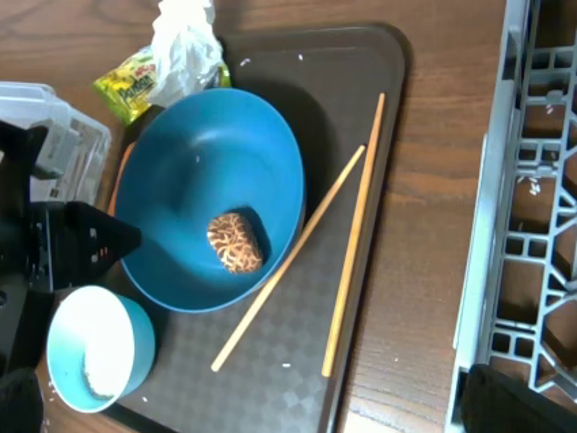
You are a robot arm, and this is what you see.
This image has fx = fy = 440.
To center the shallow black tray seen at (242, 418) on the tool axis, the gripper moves 0.5 inches left and 9.1 inches down.
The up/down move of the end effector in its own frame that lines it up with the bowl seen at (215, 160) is 1.5 inches down.
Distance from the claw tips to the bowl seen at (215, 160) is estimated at 14.5 inches.
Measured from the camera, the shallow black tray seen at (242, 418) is 15.3 inches away.
